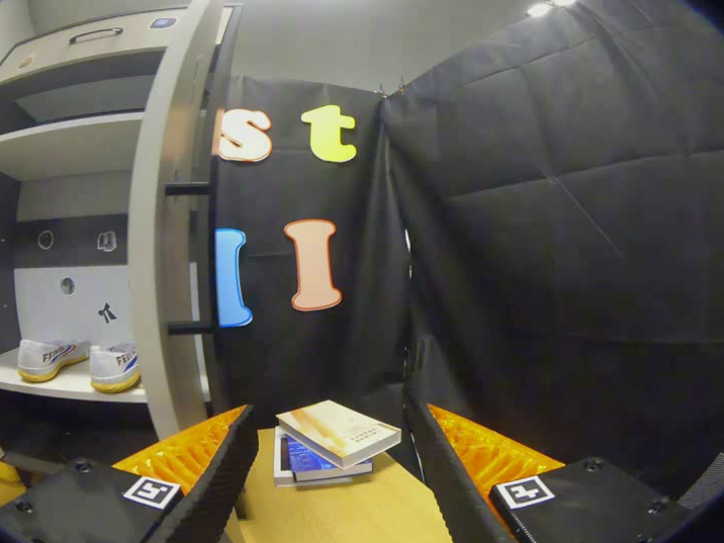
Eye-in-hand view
depth of the spot at (386, 60): 1.225 m.
the spot at (386, 60) / the spot at (490, 313) distance: 1.355 m.
the spot at (560, 282) or the spot at (412, 230) in front: The spot at (560, 282).
the spot at (306, 156) vs the spot at (490, 313) nearer: The spot at (490, 313).
deeper of the spot at (142, 481) and the spot at (374, 151): The spot at (374, 151).
